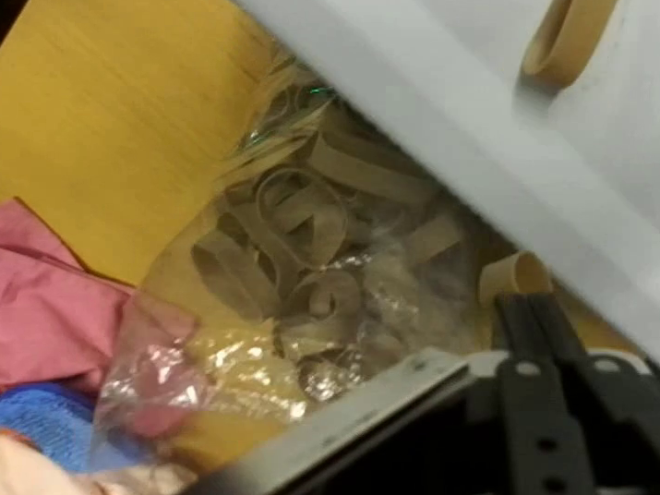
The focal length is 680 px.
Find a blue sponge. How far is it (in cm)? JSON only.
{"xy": [40, 410], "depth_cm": 47.2}
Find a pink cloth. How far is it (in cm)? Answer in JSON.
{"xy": [23, 313], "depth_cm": 49.2}
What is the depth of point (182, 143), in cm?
44.1
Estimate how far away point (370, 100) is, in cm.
23.6
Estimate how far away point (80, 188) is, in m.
0.469
